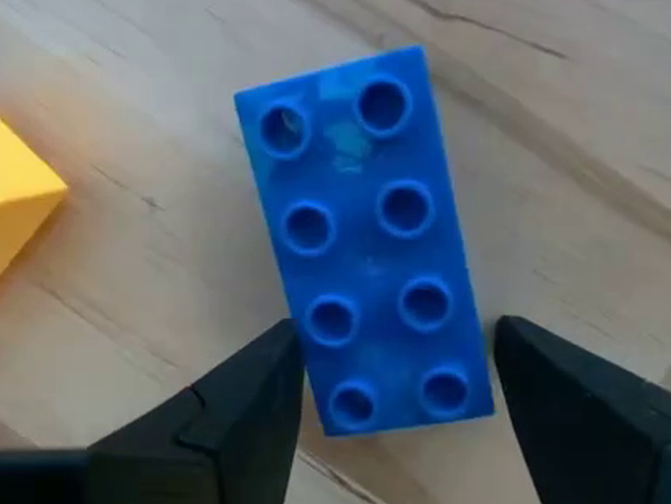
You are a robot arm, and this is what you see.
Comparing how far the spot at pixel [356, 358] and the spot at pixel [148, 337] are from the camera, the farther is the spot at pixel [148, 337].
Seen from the camera, the blue eight-stud brick seen at [366, 237] lies at a depth of 9 cm.
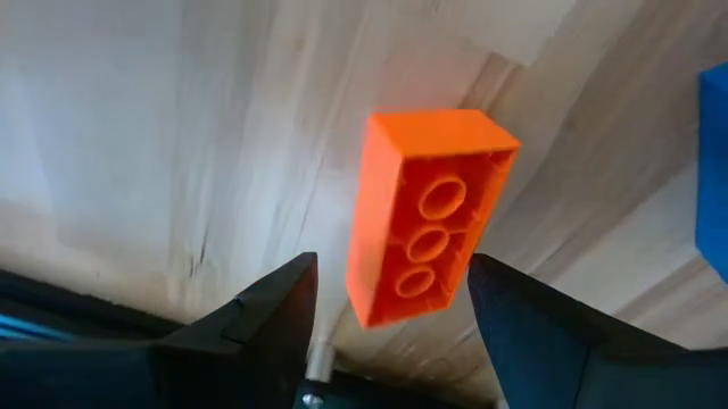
Comparing how far the orange block seen at [427, 216] and the spot at pixel [323, 160] are from the camera, the farther is the spot at pixel [323, 160].
Seen from the camera, the spot at pixel [676, 92] lies at a depth of 9 cm.
